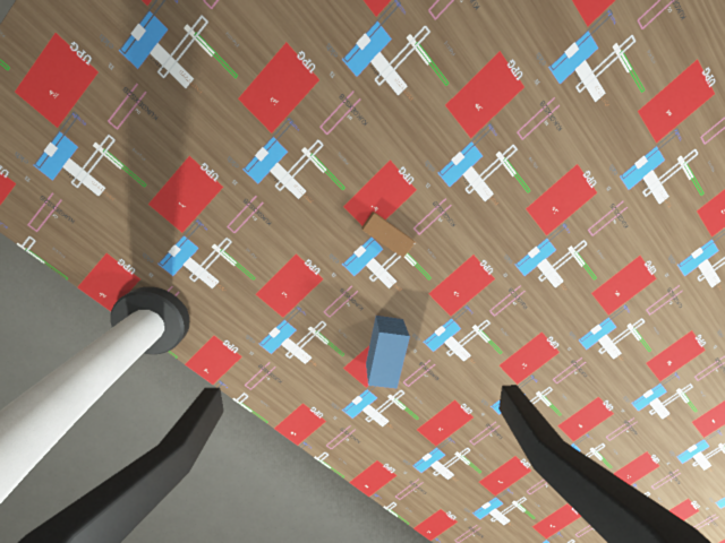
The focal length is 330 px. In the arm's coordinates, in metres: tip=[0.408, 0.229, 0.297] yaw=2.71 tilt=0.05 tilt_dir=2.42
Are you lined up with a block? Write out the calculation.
Block: pixel (387, 234)
Going straight down, the gripper lands at: (349, 237)
Error right in the image ≈ 0.048 m
Error up in the image ≈ 0.006 m
Image right, in the arm's axes = (cos(yaw), sin(yaw)) = (cos(2.71), sin(2.71)) = (-0.908, 0.418)
Image up, in the arm's axes = (-sin(yaw), cos(yaw)) = (-0.418, -0.908)
Move = error right × image right + error up × image up = 0.048 × (-0.908, 0.418) + 0.006 × (-0.418, -0.908) = (-0.046, 0.015) m
Goal = tip + move = (0.408, 0.229) + (-0.046, 0.015) = (0.362, 0.244) m
Distance to move = √((-0.046)² + 0.015²) = 0.048 m
Lined up (within 0.02 m)? 0.048 ≥ 0.02, so no
